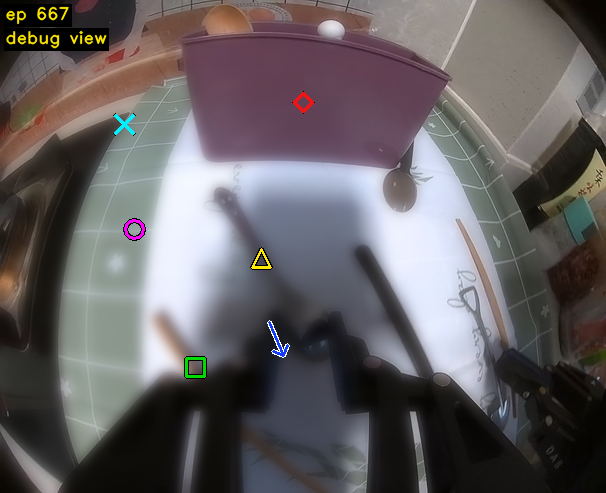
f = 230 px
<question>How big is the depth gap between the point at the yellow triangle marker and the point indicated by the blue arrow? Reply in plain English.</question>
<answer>Looks like 2.2 cm.</answer>
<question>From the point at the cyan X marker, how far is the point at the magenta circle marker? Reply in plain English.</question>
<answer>It comes to 16.0 cm.</answer>
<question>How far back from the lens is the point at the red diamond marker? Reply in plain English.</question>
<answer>Depth: 13.0 cm.</answer>
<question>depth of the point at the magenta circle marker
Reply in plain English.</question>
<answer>13.6 cm from the camera.</answer>
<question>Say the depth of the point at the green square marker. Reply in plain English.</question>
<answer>Estimated at 11.1 cm.</answer>
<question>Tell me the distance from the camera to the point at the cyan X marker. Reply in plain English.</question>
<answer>The point at the cyan X marker sits about 17.4 cm away.</answer>
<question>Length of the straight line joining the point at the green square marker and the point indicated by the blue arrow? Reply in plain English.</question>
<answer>Somewhere around 5.2 cm.</answer>
